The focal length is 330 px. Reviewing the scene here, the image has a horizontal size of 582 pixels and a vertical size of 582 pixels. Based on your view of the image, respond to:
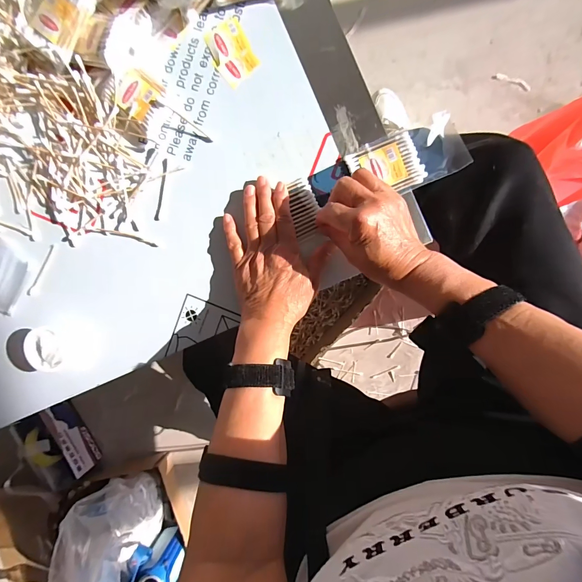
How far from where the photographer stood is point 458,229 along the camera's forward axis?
388 millimetres

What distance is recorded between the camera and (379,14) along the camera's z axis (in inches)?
31.17

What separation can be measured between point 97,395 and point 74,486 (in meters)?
0.215

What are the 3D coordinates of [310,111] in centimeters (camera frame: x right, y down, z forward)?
(2.3, -20.5, 37.2)

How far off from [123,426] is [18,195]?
2.359 ft

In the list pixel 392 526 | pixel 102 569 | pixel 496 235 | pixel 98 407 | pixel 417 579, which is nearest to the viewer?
pixel 417 579

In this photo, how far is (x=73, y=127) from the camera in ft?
1.212

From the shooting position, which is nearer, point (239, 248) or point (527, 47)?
point (239, 248)

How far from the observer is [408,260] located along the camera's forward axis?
0.997 feet

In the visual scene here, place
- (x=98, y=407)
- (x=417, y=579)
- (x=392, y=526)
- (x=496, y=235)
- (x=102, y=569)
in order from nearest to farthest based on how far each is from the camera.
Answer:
(x=417, y=579)
(x=392, y=526)
(x=496, y=235)
(x=102, y=569)
(x=98, y=407)

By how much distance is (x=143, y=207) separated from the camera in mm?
386

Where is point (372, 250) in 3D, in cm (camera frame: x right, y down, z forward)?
(7.6, -3.7, 30.3)

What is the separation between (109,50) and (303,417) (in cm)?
44.8

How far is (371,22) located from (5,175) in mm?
845

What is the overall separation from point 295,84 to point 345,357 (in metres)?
0.635

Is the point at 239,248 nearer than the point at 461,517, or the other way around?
the point at 461,517

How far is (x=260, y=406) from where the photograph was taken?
295mm

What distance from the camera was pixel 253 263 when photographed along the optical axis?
36.0 cm

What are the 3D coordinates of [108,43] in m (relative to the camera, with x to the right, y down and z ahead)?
(-0.195, -0.264, 0.348)

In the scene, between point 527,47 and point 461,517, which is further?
point 527,47

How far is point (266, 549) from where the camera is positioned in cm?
24.9

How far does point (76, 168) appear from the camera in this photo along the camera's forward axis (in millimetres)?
380

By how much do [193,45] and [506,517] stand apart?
49.7cm
